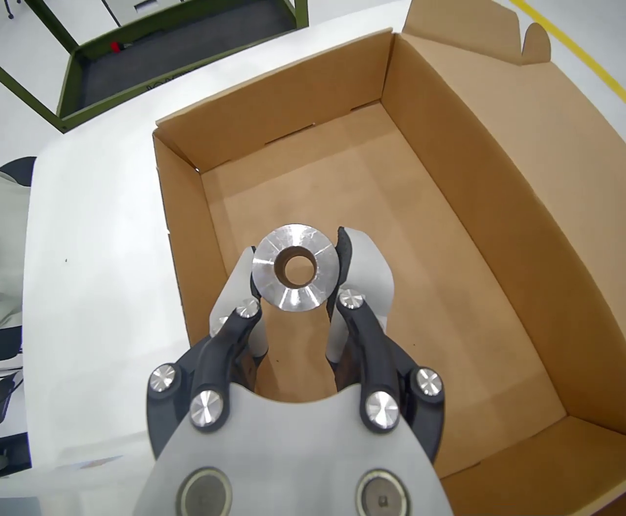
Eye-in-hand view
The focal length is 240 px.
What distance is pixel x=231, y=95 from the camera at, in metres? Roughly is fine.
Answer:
about 0.18 m
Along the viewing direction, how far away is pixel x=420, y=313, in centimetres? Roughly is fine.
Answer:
about 17 cm
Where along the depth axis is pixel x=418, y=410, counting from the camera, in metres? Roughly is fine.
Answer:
about 0.06 m
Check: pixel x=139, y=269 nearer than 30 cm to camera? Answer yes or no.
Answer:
yes
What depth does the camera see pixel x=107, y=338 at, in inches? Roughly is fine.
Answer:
about 8 in
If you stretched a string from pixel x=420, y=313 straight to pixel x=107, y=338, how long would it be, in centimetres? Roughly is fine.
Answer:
about 28 cm
